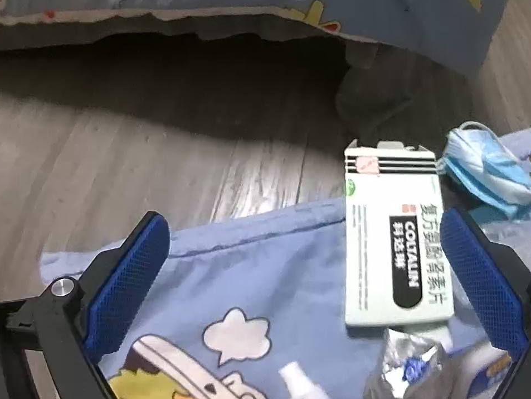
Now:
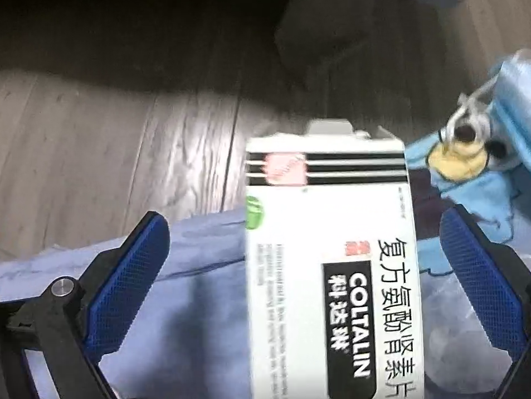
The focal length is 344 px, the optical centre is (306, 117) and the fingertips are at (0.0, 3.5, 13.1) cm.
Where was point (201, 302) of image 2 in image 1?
[312, 247]
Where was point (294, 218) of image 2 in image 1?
[372, 190]
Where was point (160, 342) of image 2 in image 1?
[283, 272]
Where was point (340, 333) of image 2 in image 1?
[400, 257]
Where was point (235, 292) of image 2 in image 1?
[333, 241]
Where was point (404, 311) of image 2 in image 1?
[437, 246]
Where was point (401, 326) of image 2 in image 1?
[436, 255]
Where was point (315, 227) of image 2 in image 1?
[384, 195]
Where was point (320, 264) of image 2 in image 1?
[387, 216]
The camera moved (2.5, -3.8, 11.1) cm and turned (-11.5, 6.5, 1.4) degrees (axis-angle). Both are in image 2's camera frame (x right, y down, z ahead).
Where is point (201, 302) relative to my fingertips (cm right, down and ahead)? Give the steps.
Match in image 1: (312, 247)
Lens distortion: too large to triangulate
Depth by eye ≈ 13.1 cm
Right of the camera ≈ -4.6 cm
Down from the camera ≈ 8.2 cm
Offset = (right, down, depth) - fingertips = (-4.6, 8.2, 13.1) - (0.0, 3.5, 13.1) = (-4.6, 4.7, 0.0) cm
Between the fingers? no
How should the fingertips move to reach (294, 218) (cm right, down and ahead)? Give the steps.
Match in image 1: (372, 190)
Lens distortion: small
With the camera's turn undone = (372, 190) rotated by (11.5, -6.5, -1.4) degrees = (332, 118)
Parallax in y = 118 - 218 = -100 px
Pixels from centre = 118 - 117 = 1 px
Depth = (focal length * move down - pixels from centre * move ahead) / parallax = (344 * (-3.8) - 1 * 11.1) / (-100) = (-1307.2 - 11.1) / (-100) = -1318.3 / (-100) = 13.2 cm
Right of the camera = (x - centre x) * depth / focal length = (294 - 306) * 13.2 / 344 = -0.5 cm
Down from the camera = (y - centre y) * depth / focal length = (218 - 117) * 13.2 / 344 = 3.9 cm
Offset = (right, down, depth) - fingertips = (-0.5, 3.9, 13.2) - (0.0, 3.5, 13.1) = (-0.5, 0.4, 0.1) cm
Between the fingers? yes
